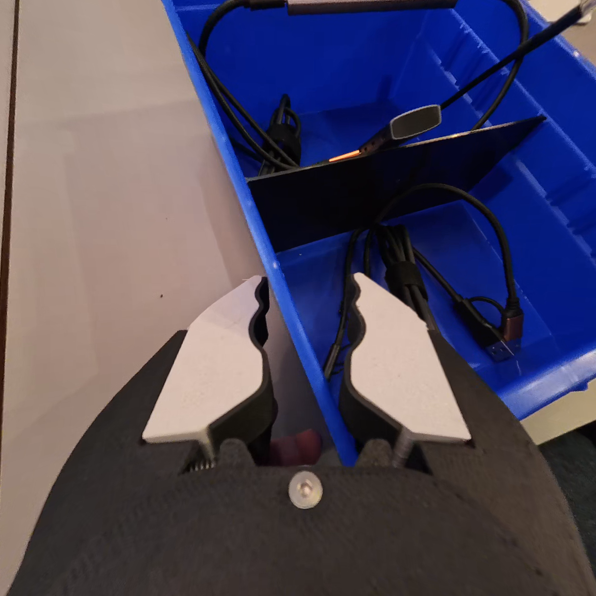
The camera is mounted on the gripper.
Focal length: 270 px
[request] I'd like the distance from the camera to the spot at pixel (468, 414).
[reply] approx. 64 millimetres
[request] From where the camera is, is the spot at pixel (521, 533) the more distant one compared to the spot at pixel (491, 24)?
[reply] no
[request] Range to the spot at pixel (108, 166)?
[reply] approx. 220 millimetres
[request] Report the depth value at the spot at pixel (193, 276).
[reply] approx. 194 millimetres
[request] The spot at pixel (189, 227) is how far from the camera?
[reply] approx. 207 millimetres
[request] Estimate how far from the lens the spot at pixel (33, 223) is.
[reply] approx. 197 millimetres
